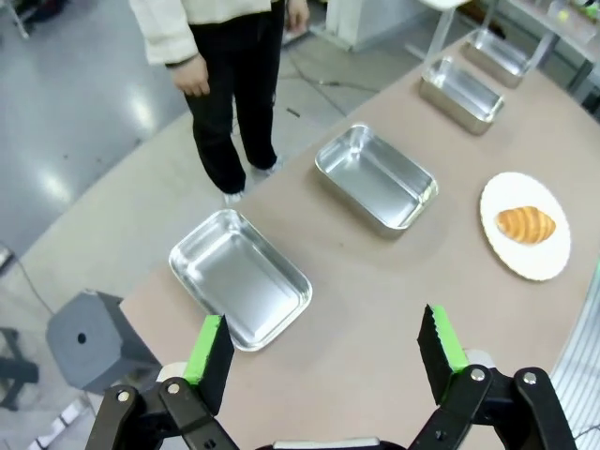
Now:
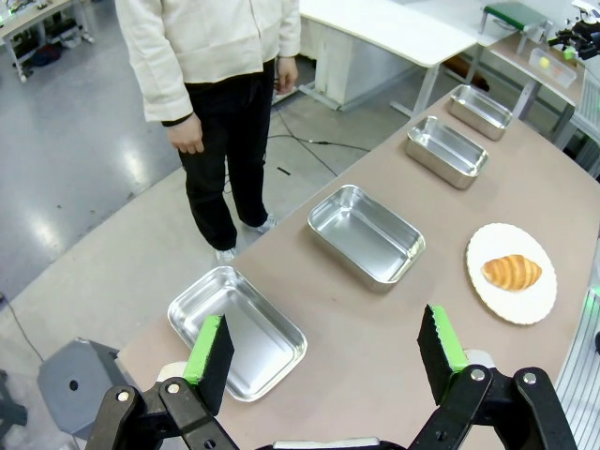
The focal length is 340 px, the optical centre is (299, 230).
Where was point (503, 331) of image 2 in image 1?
[515, 285]
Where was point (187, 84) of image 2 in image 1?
[191, 25]
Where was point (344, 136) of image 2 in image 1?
[356, 78]
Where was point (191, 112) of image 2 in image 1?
[196, 52]
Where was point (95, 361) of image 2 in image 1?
[102, 312]
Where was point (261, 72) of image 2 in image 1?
[269, 12]
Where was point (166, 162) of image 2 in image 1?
[173, 107]
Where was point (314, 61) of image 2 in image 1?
[325, 3]
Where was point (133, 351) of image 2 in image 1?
[136, 300]
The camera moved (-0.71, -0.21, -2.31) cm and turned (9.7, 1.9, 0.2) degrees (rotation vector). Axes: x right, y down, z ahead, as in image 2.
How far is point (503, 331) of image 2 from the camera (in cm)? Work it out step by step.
Same point in image 1: (515, 285)
Lens distortion: too large to triangulate
Depth: about 51.3 cm
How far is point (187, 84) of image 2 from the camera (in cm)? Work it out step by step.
Same point in image 1: (191, 25)
Lens distortion: too large to triangulate
Depth: about 75.5 cm
